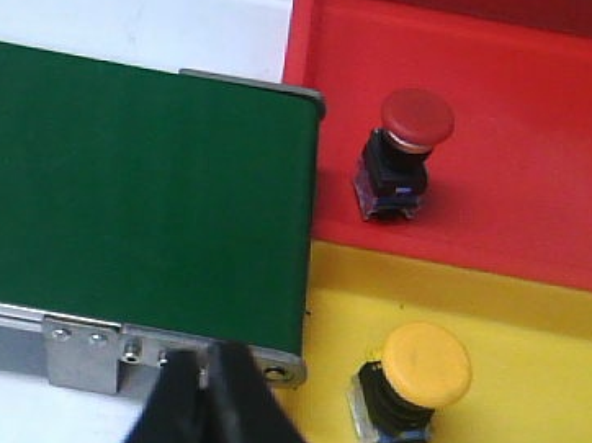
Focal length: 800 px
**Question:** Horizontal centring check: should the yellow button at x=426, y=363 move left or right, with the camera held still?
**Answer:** left

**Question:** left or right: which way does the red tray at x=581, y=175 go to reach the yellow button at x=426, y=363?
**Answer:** left

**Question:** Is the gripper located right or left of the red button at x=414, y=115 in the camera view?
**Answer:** left

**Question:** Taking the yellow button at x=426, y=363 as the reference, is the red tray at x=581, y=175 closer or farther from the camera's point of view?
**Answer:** farther

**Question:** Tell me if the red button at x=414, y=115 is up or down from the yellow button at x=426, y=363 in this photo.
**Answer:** up

